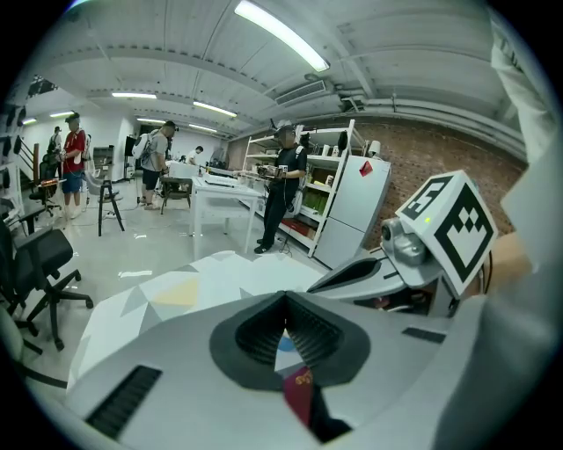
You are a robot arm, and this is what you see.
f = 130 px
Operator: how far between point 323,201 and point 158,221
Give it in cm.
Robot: About 265.2 centimeters.
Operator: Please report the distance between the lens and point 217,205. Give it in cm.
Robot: About 124.4 centimeters.
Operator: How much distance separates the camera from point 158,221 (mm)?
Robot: About 1662 millimeters.
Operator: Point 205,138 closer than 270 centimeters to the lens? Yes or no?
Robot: No.
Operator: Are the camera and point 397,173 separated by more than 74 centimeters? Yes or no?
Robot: Yes.
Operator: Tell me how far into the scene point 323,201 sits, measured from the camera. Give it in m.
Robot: About 2.025 meters.
